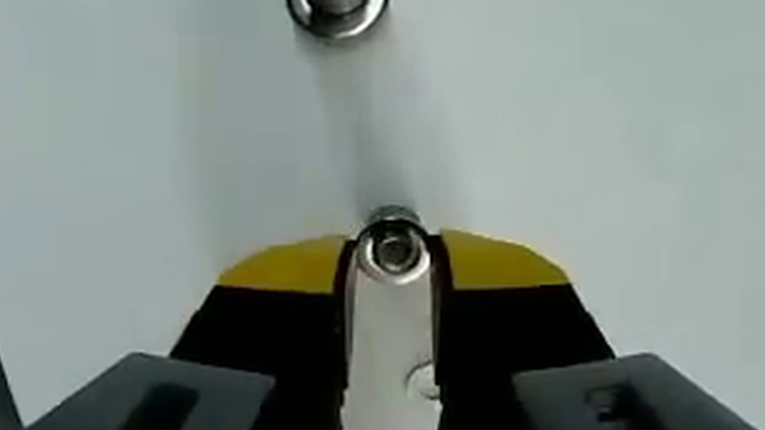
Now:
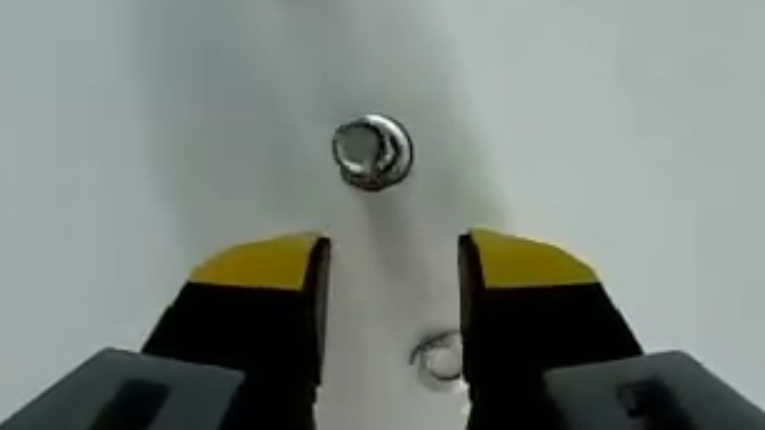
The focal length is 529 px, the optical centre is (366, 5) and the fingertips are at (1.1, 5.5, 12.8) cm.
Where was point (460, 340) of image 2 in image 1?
[434, 348]
